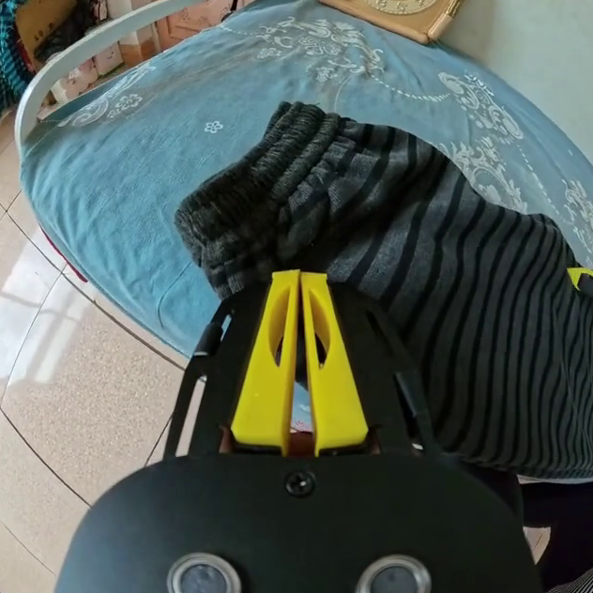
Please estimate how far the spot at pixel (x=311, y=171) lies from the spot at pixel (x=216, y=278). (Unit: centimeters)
12.0 cm
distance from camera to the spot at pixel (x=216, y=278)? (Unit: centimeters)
19.5 cm
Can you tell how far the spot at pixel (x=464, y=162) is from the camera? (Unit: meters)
0.352 m
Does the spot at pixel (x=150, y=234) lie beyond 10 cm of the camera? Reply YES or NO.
YES
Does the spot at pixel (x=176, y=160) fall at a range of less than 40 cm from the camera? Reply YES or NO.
YES
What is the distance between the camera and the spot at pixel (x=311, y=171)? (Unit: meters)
0.211 m
